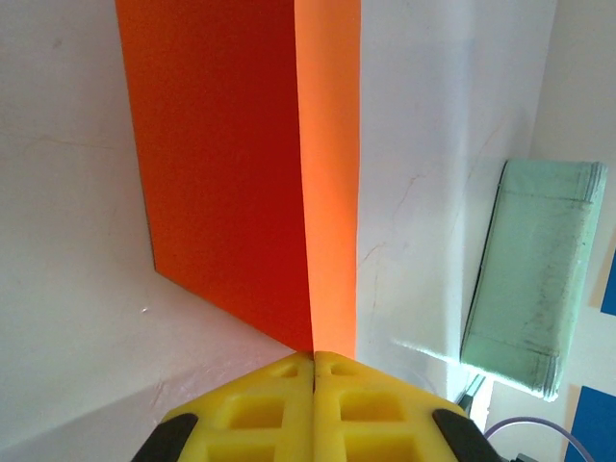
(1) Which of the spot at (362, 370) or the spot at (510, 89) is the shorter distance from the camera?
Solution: The spot at (362, 370)
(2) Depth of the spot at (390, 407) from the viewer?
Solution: Approximately 2.8 inches
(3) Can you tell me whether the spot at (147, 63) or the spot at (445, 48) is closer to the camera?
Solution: The spot at (147, 63)
